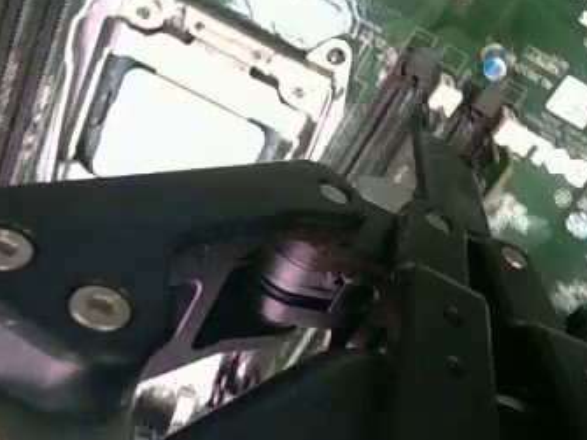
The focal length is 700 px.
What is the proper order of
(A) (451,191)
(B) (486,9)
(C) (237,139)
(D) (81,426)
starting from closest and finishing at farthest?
1. (D) (81,426)
2. (A) (451,191)
3. (B) (486,9)
4. (C) (237,139)

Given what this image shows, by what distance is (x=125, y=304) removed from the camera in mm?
77

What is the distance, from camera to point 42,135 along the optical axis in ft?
0.73

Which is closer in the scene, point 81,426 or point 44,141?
point 81,426

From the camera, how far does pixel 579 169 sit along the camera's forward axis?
201 mm

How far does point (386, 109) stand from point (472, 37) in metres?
0.03

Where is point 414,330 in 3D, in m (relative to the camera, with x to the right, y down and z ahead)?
(0.015, 0.014, 0.086)

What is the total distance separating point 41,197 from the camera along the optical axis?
86mm

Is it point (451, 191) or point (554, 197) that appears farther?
point (554, 197)

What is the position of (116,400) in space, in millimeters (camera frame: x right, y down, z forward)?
(-18, 18, 74)

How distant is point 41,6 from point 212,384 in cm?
14.5

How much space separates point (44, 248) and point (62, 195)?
0.035ft

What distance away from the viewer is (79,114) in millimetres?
212

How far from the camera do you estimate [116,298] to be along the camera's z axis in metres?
0.08

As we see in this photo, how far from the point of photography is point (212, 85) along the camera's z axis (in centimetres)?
19.9

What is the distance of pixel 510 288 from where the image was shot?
117mm

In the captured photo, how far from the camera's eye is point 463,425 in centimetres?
7.4

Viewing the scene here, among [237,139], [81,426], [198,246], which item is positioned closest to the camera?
[81,426]

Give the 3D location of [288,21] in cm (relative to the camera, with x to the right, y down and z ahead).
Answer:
(-0.1, -5.4, 19.2)

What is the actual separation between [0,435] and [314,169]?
68 mm

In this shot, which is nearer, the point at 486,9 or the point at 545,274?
the point at 486,9

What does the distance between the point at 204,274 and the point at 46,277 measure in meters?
0.03

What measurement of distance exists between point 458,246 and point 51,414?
73 mm
